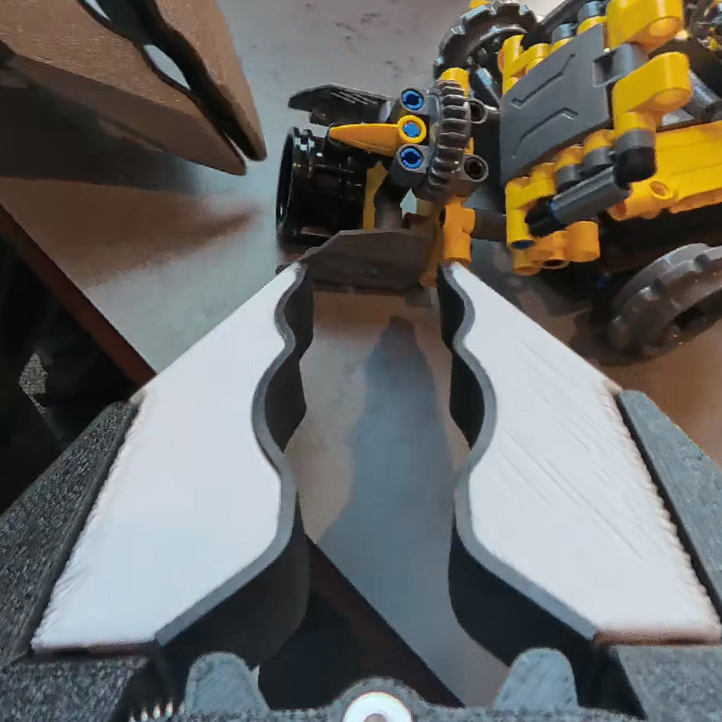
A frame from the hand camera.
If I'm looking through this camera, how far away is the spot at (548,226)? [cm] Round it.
15 centimeters or so.
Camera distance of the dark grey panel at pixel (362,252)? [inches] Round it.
Estimated at 7 inches.
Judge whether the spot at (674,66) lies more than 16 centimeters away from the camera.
nope
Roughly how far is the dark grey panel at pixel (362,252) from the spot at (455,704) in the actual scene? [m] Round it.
0.11 meters or so.
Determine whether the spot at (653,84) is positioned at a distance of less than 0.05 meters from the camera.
nope
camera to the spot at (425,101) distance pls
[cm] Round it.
It's about 16 centimeters away.
